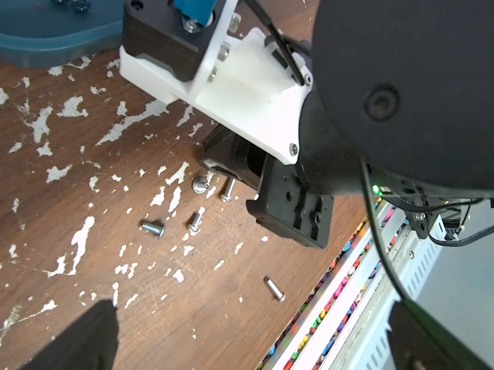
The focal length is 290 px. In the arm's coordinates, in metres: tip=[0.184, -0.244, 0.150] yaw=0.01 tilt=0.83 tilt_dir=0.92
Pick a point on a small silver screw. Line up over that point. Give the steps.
Small silver screw: pixel (150, 226)
Spot straight below the gripper: (144, 252)
Gap right in the image ≈ 0.002 m
Gap up in the image ≈ 0.017 m
Image right, in the arm's axes = (cos(yaw), sin(yaw)) = (cos(0.01), sin(0.01)) = (1.000, 0.010)
Image up, in the arm's axes = (-sin(yaw), cos(yaw)) = (-0.010, 1.000)
Move = gap right * image right + gap up * image up = 0.002 * (1.000, 0.010) + 0.017 * (-0.010, 1.000) = (0.002, 0.017) m
Goal = tip + move = (0.184, -0.244) + (0.002, 0.017) = (0.186, -0.227) m
Distance to move = sqrt(0.002^2 + 0.017^2) = 0.017 m
Lined up before moving (within 0.02 m)? 0.017 < 0.02, so yes
